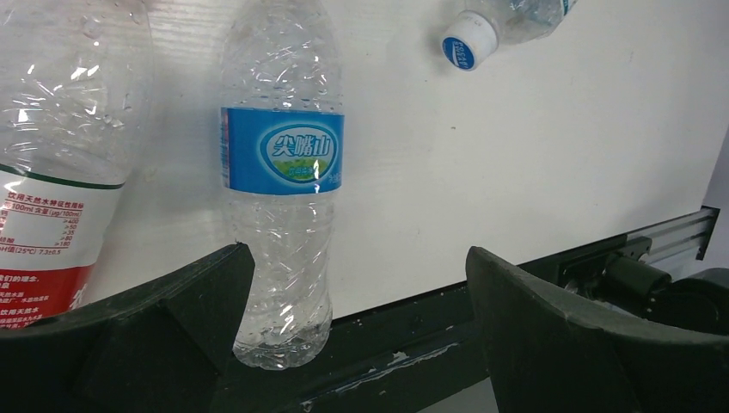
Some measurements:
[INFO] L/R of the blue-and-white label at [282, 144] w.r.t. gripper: Left.
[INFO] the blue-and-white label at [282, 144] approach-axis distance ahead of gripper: 0.051 meters.
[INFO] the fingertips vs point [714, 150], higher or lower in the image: Lower.
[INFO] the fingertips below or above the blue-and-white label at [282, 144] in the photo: Below.
